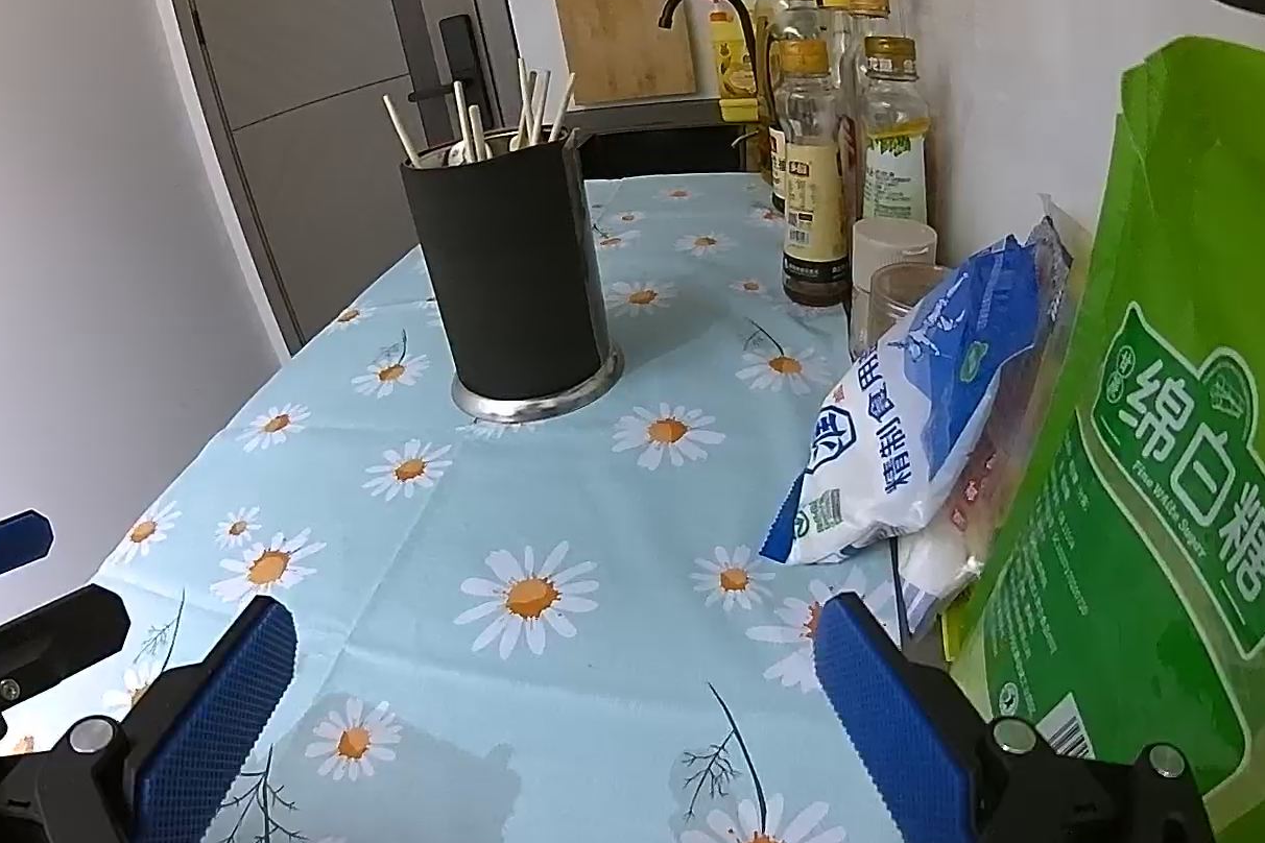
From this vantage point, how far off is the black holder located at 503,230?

It's 0.343 meters away.

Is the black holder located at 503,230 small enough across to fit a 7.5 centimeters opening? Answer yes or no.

No

